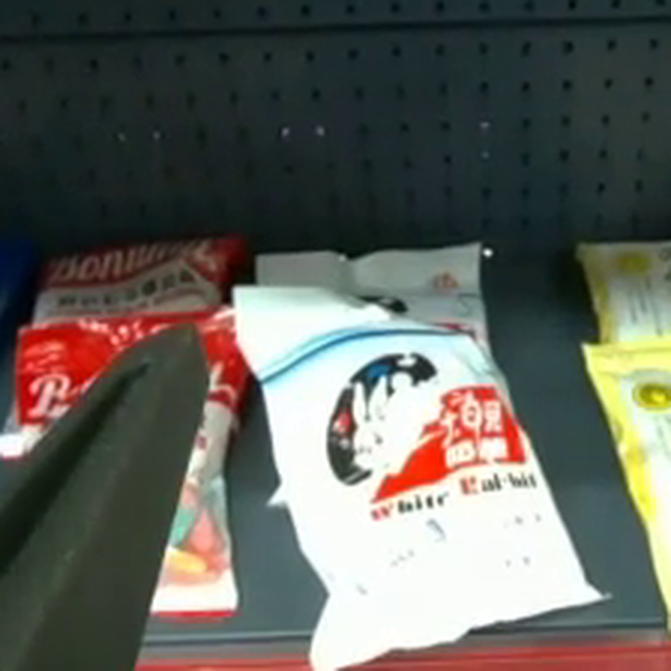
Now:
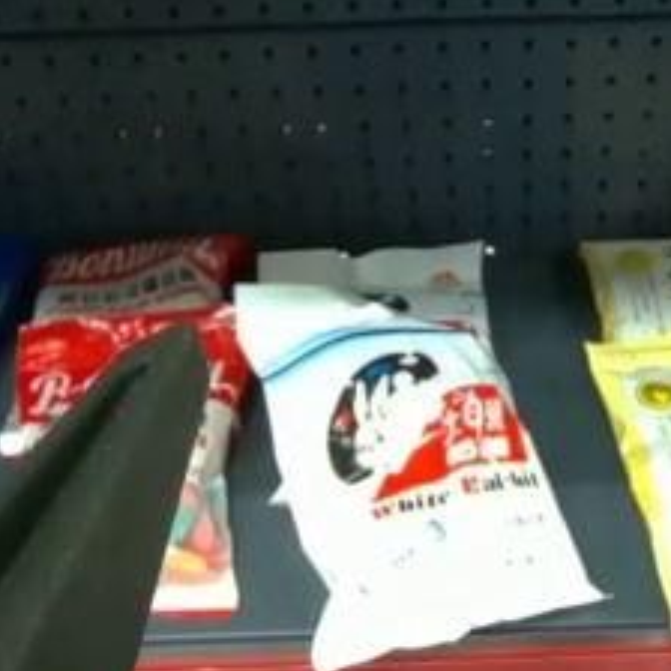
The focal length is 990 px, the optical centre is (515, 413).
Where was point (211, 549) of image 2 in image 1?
[210, 550]
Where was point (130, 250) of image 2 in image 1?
[129, 252]
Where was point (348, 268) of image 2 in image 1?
[347, 270]
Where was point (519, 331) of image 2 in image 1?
[517, 332]
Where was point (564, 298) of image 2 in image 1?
[562, 299]
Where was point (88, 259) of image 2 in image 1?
[87, 261]
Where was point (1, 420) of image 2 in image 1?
[0, 422]
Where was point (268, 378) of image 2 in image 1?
[266, 380]
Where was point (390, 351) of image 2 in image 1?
[389, 353]
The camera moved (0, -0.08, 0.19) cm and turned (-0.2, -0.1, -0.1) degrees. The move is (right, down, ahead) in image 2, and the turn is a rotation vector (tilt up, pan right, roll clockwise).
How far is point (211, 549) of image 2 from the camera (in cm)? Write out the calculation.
Same point in image 1: (210, 550)
Lens distortion: small
Without the rotation = (210, 550) rotated by (0.2, 0.1, 0.1) degrees = (212, 546)
Parallax in y = 546 - 549 = -3 px, too small to triangulate
Depth ≈ 47.3 cm
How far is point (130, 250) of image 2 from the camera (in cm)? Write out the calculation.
Same point in image 1: (129, 252)
Lens distortion: small
Without the rotation = (129, 252) rotated by (0.2, 0.1, 0.1) degrees = (131, 248)
Parallax in y = 248 - 250 = -2 px, too small to triangulate
Depth ≈ 60.9 cm
